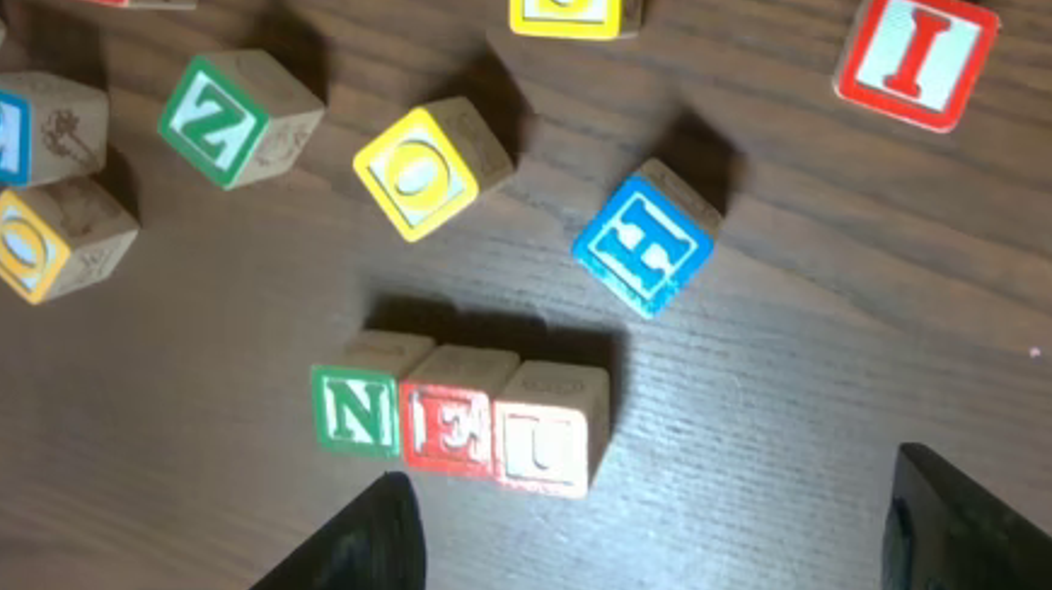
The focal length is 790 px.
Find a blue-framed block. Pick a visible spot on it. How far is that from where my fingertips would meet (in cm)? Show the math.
Where the fingertips would meet: pixel (632, 524), depth ≈ 9.5 cm
Blue-framed block: pixel (644, 250), depth ≈ 21.6 cm
Ahead = object depth - fingertip depth = 21.6 - 9.5 = 12.1 cm
Right of the fingertips ≈ 0.3 cm
Down from the fingertips ≈ -3.1 cm
Distance = √(ahead² + right² + down²) = √(12.1² + 0.3² + (-3.1)²) = 12.5 cm
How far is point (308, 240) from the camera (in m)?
0.271
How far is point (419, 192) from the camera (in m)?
0.225
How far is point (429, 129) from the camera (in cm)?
21.9
